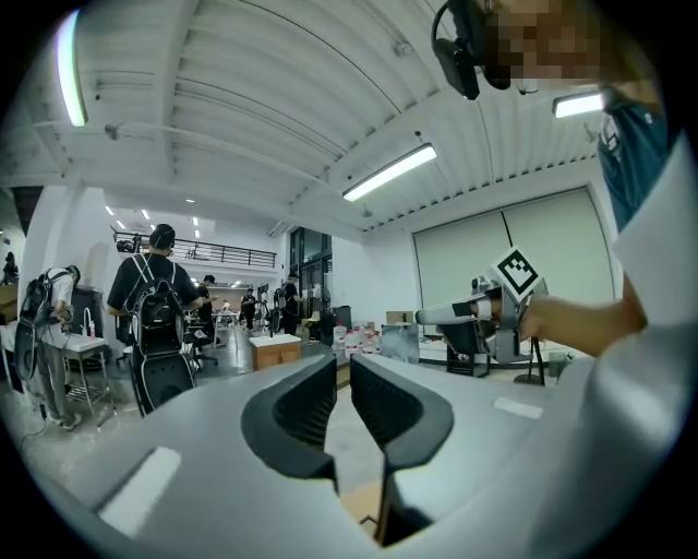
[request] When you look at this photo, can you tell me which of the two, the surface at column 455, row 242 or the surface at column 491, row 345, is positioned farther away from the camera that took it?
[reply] The surface at column 455, row 242.
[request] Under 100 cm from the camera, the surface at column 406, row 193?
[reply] No.
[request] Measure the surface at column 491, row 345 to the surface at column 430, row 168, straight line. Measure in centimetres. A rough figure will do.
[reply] 254 cm.
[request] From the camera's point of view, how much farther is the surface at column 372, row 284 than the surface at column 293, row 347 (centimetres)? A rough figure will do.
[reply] 180 cm.
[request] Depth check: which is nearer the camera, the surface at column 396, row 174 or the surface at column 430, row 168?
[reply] The surface at column 396, row 174.
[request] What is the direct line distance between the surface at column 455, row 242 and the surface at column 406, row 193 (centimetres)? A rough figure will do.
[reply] 132 cm.
